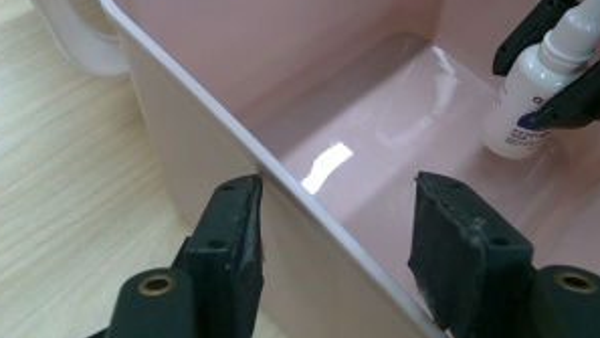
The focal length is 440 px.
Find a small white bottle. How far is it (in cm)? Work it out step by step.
Position in the image: (550, 61)
Edge pixels: (521, 55), (568, 82)
Size in the image = sqrt((568 - 521)^2 + (82 - 55)^2) = 54 px
Physical size ≈ 2.3 cm
Depth = focal length * physical size / size in the image = 440 * 2.3 / 54 = 18.7 cm
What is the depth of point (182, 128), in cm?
11.6
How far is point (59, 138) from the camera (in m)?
0.23
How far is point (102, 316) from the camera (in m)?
0.19
